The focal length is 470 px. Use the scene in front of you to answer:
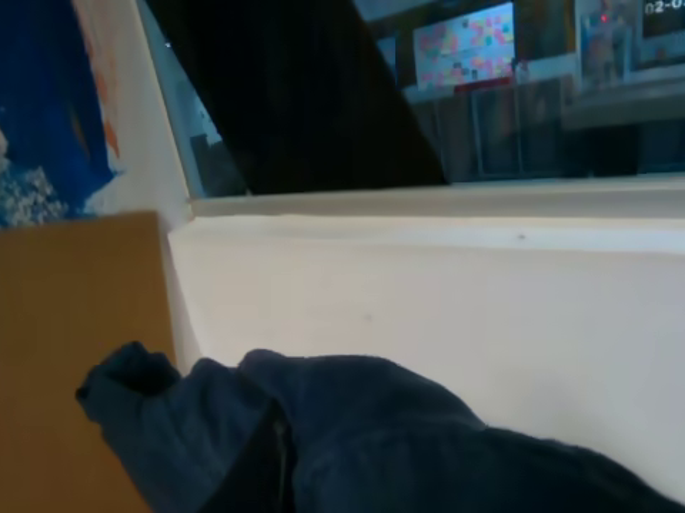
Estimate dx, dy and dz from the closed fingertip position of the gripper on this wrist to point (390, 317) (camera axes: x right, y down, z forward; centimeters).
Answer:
(4.5, 1.3, 27.0)

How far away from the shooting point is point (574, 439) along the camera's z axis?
1.031 ft

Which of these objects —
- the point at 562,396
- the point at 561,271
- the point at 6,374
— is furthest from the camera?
the point at 6,374

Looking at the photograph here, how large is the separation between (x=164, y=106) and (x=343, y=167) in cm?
20.9

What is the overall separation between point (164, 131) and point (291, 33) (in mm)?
177

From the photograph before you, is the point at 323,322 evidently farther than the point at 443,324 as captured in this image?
Yes

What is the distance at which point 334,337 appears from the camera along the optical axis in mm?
406

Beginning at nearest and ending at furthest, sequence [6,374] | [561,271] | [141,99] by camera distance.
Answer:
[561,271] → [6,374] → [141,99]

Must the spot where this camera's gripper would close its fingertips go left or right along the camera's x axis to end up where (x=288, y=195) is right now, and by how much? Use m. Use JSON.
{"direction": "left", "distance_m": 0.042}

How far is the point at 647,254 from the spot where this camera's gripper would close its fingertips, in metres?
0.236

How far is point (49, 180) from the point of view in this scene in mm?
386

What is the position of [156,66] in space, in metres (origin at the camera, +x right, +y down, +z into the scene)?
(-0.189, -0.193, 0.454)

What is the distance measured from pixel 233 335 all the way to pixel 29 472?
21.7 centimetres

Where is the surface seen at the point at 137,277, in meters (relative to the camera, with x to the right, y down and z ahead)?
(-0.208, 0.021, 0.455)

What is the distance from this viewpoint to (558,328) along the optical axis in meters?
0.295

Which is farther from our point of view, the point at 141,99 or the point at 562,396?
the point at 141,99

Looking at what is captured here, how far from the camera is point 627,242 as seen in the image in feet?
0.850

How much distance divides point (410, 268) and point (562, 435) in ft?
0.489

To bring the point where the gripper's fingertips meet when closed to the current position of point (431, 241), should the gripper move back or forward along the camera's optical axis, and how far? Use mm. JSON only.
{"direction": "forward", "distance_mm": 228}

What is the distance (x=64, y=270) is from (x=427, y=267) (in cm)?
31.6

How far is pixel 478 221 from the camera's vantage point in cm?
30.4

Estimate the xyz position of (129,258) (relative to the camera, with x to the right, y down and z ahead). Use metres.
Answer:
(-0.213, 0.002, 0.447)

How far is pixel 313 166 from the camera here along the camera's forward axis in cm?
42.2

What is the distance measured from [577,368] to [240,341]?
31.5 centimetres

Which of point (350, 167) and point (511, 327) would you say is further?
point (350, 167)

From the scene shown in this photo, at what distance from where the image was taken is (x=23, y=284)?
37.2cm

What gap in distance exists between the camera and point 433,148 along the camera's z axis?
14.50 inches
